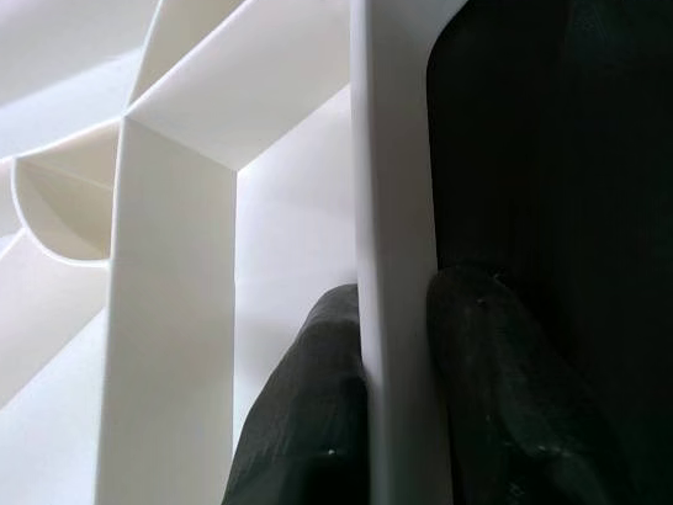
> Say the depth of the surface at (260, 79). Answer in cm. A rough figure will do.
approx. 12 cm
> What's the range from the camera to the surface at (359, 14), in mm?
approx. 79 mm
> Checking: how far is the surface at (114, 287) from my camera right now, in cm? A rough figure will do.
approx. 10 cm
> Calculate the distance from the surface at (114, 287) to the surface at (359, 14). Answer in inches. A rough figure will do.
approx. 3 in
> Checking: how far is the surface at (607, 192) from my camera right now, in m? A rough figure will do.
approx. 0.08 m
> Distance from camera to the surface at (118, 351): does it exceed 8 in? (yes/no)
no
